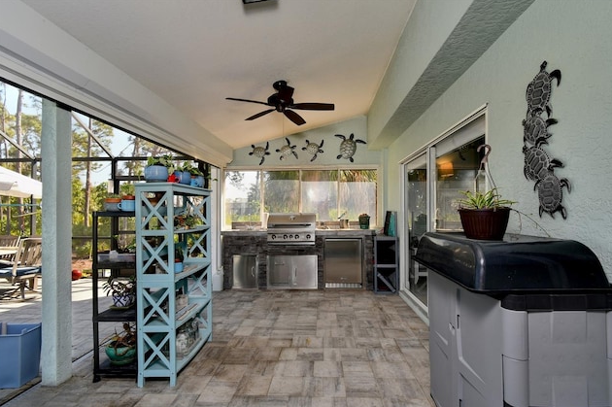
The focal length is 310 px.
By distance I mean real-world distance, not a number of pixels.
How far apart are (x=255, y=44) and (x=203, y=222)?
1665mm

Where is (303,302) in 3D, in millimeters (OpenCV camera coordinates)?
(-33, 1388, 4288)

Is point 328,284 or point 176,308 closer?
point 176,308

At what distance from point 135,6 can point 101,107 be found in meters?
0.86

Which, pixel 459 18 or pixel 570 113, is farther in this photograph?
pixel 459 18

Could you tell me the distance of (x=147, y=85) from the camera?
2741 millimetres

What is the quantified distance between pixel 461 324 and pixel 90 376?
267cm

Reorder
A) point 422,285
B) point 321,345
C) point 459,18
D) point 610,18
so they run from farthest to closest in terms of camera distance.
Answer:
1. point 422,285
2. point 321,345
3. point 459,18
4. point 610,18

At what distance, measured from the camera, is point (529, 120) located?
1.58 metres

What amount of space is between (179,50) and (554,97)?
2388 millimetres

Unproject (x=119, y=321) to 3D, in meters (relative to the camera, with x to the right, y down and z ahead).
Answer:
(-1.38, 0.87, 2.27)

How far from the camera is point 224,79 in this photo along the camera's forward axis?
2.94 m

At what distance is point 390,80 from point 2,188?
17.0 feet

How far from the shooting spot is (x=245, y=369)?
245 centimetres

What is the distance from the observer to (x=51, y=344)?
2.19 m

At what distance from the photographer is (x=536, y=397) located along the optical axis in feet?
3.50

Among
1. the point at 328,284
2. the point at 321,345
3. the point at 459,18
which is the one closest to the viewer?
the point at 459,18

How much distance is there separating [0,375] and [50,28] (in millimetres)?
2327

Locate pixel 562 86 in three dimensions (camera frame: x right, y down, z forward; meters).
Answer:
(1.15, -0.52, 1.36)

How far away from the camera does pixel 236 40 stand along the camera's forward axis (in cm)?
235

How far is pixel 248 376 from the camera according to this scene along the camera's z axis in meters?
2.35

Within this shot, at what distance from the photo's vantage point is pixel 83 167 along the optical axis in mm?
5957

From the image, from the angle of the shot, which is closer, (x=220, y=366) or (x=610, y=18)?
(x=610, y=18)
